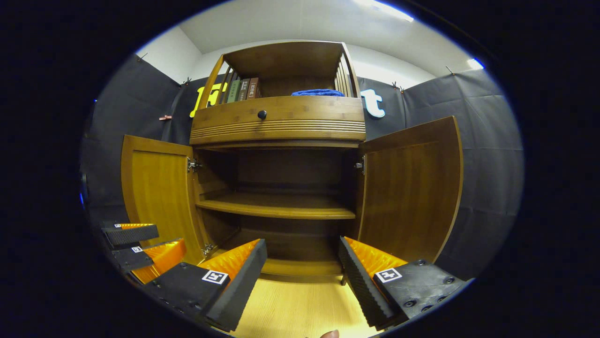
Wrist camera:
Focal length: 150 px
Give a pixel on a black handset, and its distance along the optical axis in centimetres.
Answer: I'd need a view that shows the black handset, and this one doesn't.
At which pixel can you see a shelf, and how far away, in centimetres?
Answer: [276, 206], 49.8 cm
So how far away from us is point [195, 88] in this picture?
Answer: As far as I can tell, point [195, 88] is 76.3 cm from the camera.
Point [190, 127] or point [396, 206]: which one is farther away from the camera?
Answer: Checking point [190, 127] against point [396, 206], the farther from the camera turns out to be point [190, 127].
